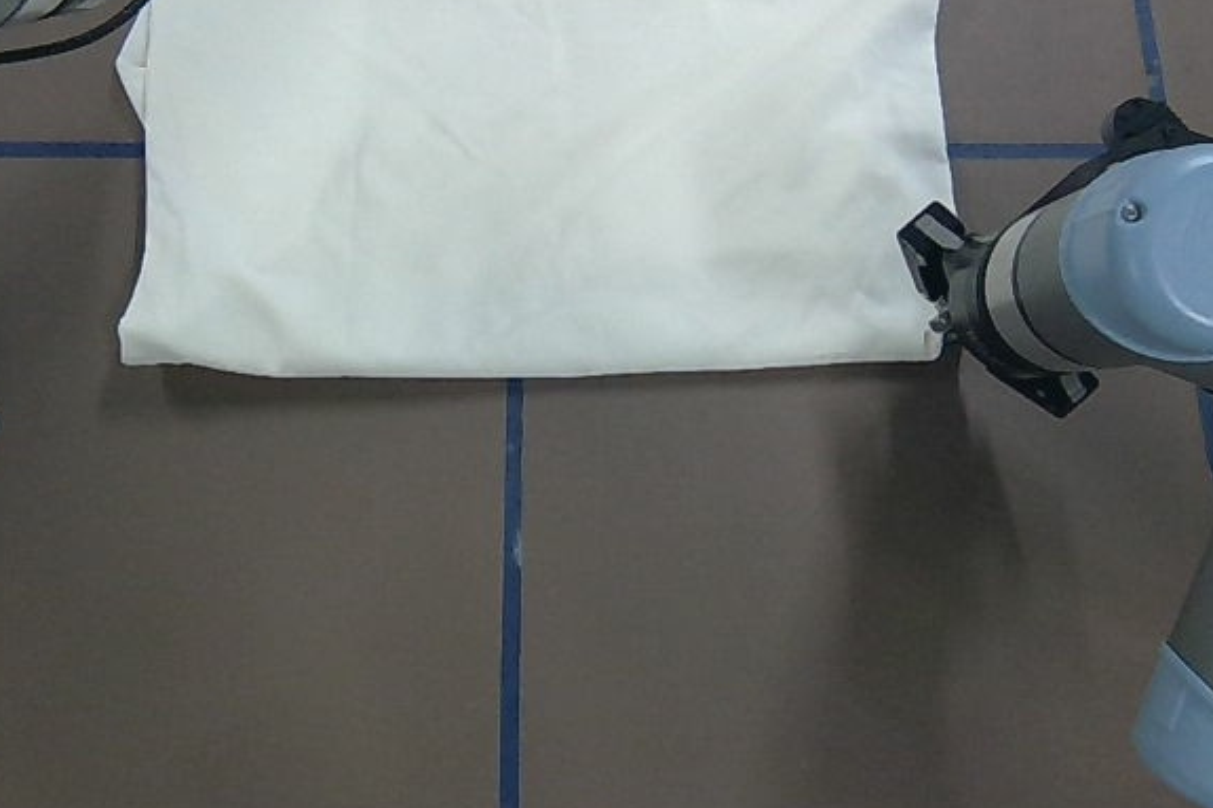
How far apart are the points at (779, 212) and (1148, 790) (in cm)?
36.9
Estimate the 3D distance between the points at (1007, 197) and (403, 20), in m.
0.39
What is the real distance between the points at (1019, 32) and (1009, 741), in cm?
43.7
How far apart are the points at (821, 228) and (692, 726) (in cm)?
29.1
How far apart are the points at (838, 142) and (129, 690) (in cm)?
50.9
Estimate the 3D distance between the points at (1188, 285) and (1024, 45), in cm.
46.1
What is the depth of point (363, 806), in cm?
76.3
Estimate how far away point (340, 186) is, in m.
0.86
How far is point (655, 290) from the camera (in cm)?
84.9
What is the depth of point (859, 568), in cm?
81.6
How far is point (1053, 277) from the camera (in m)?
0.58
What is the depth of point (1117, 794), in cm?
77.0
